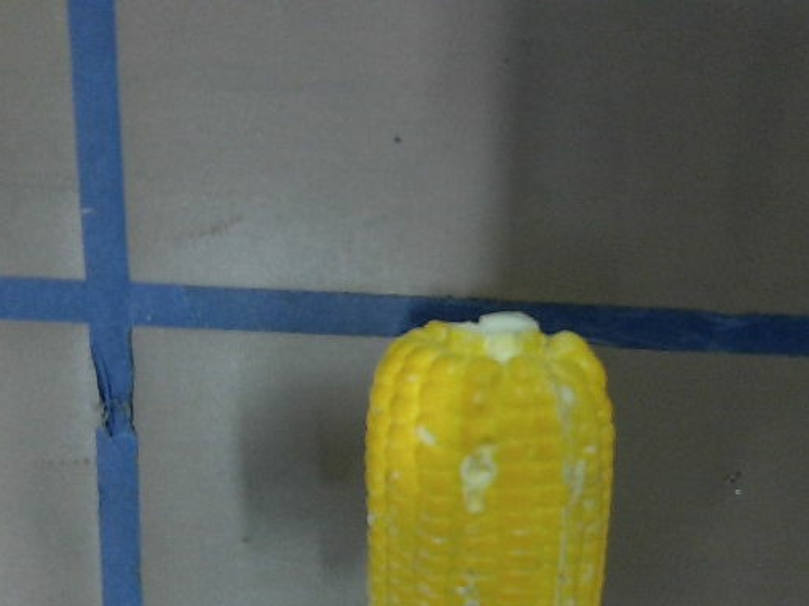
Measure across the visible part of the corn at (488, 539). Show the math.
Real size ~ 4.7 cm
Edge pixels: (369, 539), (605, 539)
Size in pixels = 605 - 369 = 236 px
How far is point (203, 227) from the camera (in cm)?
16.6
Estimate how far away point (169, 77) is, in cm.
15.8
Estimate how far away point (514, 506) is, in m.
0.135
